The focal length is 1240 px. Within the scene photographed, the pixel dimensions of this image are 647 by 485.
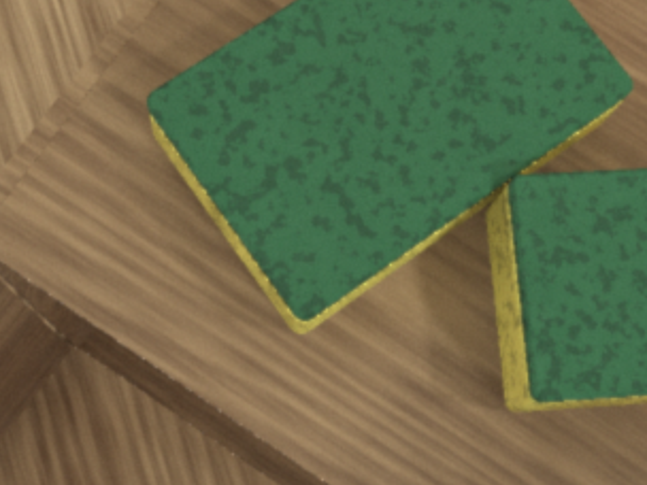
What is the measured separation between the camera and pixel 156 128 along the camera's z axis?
337 mm

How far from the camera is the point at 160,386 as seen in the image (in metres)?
0.57

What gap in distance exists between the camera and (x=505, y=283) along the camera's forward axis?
333mm

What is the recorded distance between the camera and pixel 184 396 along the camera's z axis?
56.8cm

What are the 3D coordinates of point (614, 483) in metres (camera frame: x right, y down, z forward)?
(0.080, 0.066, 0.342)

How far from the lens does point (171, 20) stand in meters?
0.36

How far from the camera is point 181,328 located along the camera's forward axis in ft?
1.13

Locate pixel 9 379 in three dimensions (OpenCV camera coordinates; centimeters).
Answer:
(-12.6, 5.5, 50.3)

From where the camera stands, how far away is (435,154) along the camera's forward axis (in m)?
0.33

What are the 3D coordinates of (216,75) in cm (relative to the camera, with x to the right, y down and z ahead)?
(-2.9, -4.4, 32.8)

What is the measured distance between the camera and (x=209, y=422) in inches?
22.29

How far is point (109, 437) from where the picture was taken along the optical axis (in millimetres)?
568
